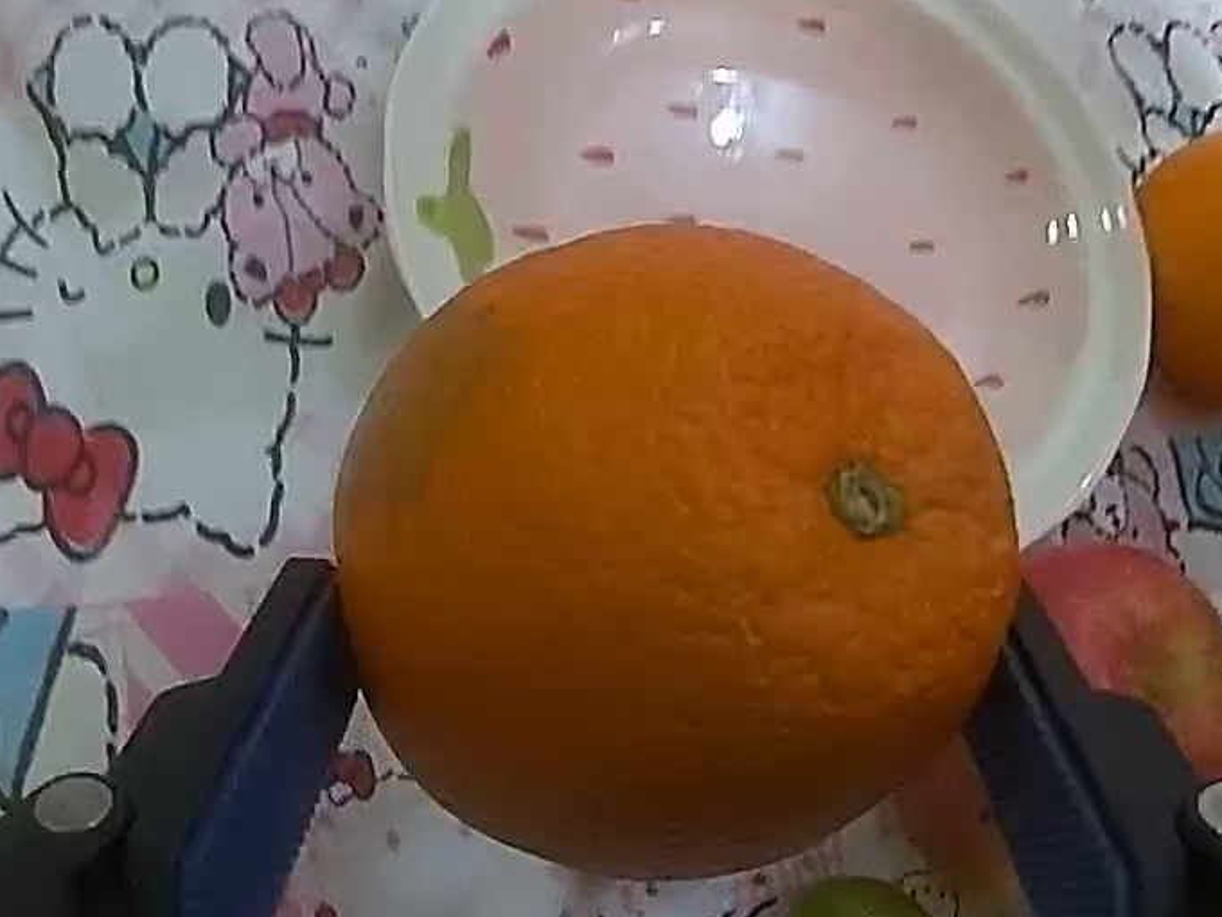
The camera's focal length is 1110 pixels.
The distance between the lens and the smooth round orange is 83 millimeters.
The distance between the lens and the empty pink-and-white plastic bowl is 293 millimeters.
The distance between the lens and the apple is 195 millimeters.
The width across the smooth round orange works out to 61 millimeters.
